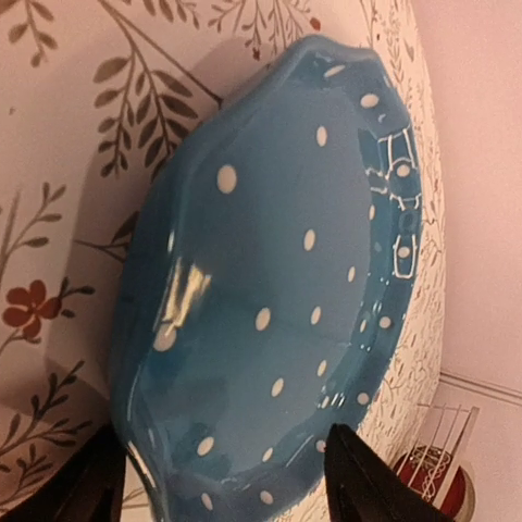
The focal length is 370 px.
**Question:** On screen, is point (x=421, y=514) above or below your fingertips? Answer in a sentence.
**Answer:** Point (x=421, y=514) appears below the fingertips in the picture.

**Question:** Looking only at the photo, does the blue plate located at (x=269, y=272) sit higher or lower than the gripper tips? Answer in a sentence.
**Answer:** In the photo, the blue plate located at (x=269, y=272) appears higher than the gripper tips.

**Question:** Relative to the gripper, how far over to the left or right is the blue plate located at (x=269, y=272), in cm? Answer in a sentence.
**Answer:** For the fingers to line up with the blue plate located at (x=269, y=272), the hand should shift 1.4 centimeters right.

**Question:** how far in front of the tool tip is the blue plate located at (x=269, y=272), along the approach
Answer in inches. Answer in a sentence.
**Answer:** Only counting the approach direction, the blue plate located at (x=269, y=272) is forward of the fingertip plane by 1.6 inches.

